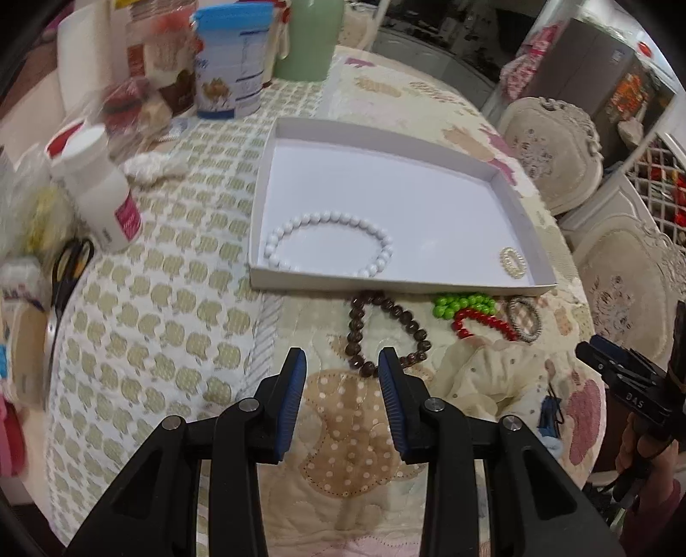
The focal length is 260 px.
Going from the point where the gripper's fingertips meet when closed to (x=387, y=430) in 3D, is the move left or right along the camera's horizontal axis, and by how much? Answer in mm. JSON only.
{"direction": "right", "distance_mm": 32}

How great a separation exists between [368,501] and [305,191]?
0.893ft

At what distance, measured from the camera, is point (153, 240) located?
18.5 centimetres

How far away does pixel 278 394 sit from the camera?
8.6cm

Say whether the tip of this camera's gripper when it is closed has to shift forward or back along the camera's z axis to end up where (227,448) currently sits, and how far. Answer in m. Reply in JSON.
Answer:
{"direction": "back", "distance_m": 0.073}

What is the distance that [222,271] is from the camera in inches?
7.52

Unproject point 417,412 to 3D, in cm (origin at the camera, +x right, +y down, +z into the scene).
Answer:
(2.4, 4.0, 7.5)

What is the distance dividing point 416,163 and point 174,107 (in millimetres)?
369

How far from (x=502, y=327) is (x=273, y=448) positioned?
0.24 meters

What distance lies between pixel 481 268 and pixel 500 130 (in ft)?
3.02

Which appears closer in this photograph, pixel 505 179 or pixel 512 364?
pixel 512 364

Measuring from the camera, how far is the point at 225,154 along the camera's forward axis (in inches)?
9.85

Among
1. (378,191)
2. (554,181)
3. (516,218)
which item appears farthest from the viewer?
(554,181)

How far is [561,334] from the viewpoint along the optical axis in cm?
25.7

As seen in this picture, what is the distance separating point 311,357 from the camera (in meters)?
0.18

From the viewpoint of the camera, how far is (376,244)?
23.4 cm

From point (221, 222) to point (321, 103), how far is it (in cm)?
28.8

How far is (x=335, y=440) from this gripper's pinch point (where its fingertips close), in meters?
0.07

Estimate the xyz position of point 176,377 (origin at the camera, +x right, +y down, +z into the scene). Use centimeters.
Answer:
(-11.4, 6.2, 14.7)

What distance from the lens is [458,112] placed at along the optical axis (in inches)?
20.08

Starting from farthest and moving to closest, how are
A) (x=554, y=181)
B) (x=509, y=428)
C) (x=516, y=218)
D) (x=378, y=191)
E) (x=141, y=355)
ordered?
(x=554, y=181) → (x=516, y=218) → (x=378, y=191) → (x=141, y=355) → (x=509, y=428)

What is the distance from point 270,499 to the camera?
12.7cm

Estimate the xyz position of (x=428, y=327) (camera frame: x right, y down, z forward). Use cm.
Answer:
(7.1, 3.4, 21.2)

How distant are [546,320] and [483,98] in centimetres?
253.0

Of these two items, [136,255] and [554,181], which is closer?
[136,255]

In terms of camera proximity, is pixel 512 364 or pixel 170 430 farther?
pixel 512 364

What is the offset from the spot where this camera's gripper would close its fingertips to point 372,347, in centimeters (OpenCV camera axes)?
(2.2, 1.0, 6.3)
